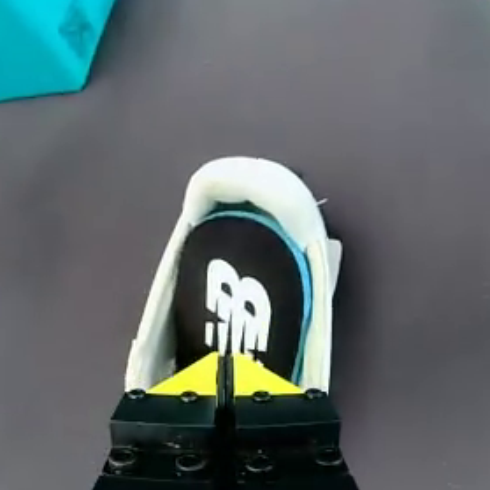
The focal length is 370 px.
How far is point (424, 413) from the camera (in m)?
0.192
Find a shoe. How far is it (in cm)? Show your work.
Pixel: (246, 271)
Endpoints: (157, 270), (332, 286)
Apparent span = sqrt((332 - 157)^2 + (286 - 270)^2) = 176 px
True span: about 7.1 cm
Distance = focal length * true span / apparent span = 370 * 7.1 / 176 = 14.9 cm
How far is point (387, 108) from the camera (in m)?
0.247
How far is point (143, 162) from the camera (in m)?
0.262
